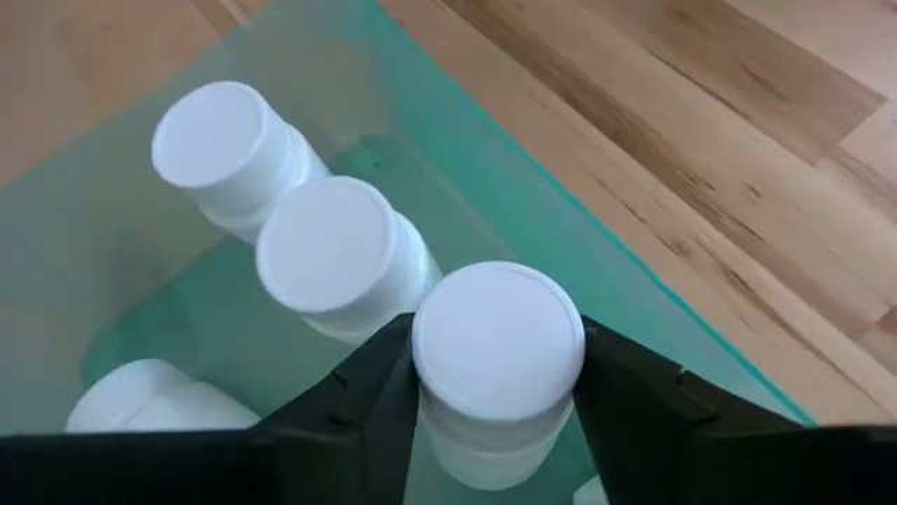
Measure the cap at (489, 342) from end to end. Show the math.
True size ≈ 3.4 cm
Edges: (412, 342), (583, 342)
Size in the image = 583 − 412 = 171 px
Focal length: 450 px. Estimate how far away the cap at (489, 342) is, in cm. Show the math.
Depth = focal length × true size ÷ size in the image = 450 × 3.4 ÷ 171 = 8.9 cm
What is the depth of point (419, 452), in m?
0.16
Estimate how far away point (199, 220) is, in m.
0.21
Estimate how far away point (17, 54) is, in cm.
27.1
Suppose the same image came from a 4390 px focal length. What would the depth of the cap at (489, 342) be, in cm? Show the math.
Depth = focal length × true size ÷ size in the image = 4390 × 3.4 ÷ 171 = 87.3 cm
